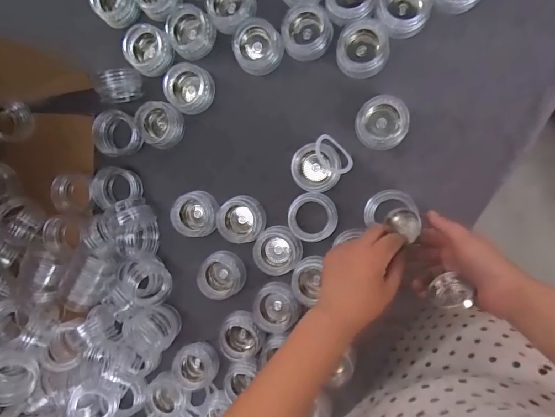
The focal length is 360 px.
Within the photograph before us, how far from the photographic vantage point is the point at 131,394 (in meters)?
0.534

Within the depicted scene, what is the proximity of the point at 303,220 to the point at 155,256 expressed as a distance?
226mm

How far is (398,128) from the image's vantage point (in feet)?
1.473

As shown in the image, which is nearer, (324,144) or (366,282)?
(366,282)

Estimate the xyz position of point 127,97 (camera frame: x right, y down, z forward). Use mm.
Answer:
(-211, -156, 507)

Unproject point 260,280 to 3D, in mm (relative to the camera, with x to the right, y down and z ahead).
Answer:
(-24, 104, 522)

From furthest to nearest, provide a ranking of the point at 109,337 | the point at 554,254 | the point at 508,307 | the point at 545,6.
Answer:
the point at 554,254 > the point at 109,337 > the point at 545,6 > the point at 508,307

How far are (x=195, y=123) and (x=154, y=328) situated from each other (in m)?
0.293

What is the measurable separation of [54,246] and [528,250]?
1.245 m

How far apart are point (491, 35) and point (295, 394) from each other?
0.457 m

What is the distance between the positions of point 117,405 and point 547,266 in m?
1.193

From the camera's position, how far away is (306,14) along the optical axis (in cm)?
45.5

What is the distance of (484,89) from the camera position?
0.434 meters

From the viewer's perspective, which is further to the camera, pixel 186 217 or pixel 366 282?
pixel 186 217

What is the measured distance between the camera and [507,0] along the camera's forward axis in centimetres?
42.7

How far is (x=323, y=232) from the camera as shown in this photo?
0.470 m

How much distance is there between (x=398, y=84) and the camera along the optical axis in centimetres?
46.9

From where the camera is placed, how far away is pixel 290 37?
465 millimetres

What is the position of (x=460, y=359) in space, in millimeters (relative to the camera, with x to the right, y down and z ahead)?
(235, 194, 465)

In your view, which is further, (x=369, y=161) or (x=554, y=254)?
(x=554, y=254)

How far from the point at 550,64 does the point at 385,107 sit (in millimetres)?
192

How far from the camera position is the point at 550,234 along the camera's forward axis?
1076 millimetres

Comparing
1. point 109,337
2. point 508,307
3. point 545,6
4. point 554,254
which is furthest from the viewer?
point 554,254
